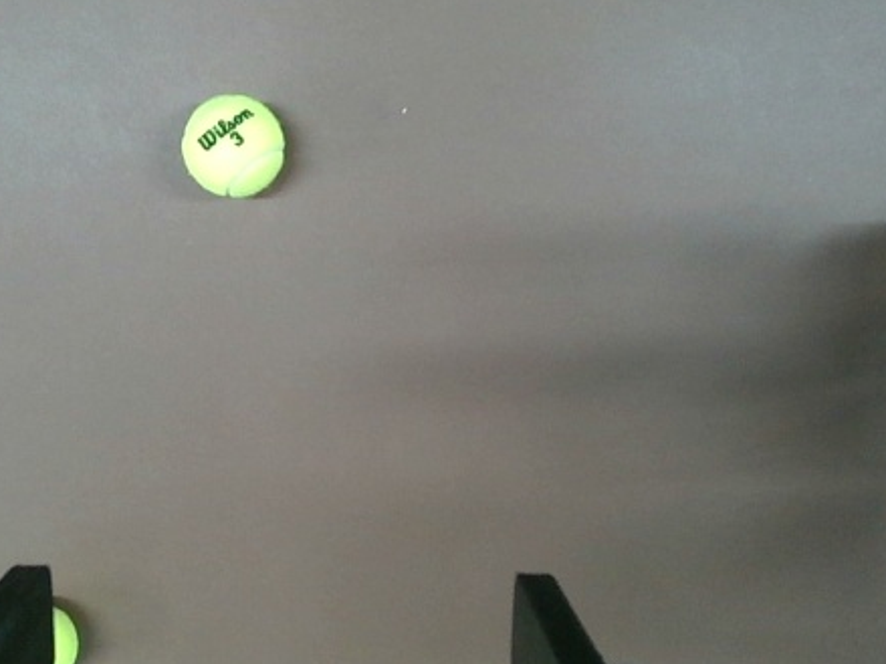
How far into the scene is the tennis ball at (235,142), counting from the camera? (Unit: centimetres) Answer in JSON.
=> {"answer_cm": 50.8}
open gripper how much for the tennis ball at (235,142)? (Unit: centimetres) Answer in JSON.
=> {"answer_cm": 6.7}
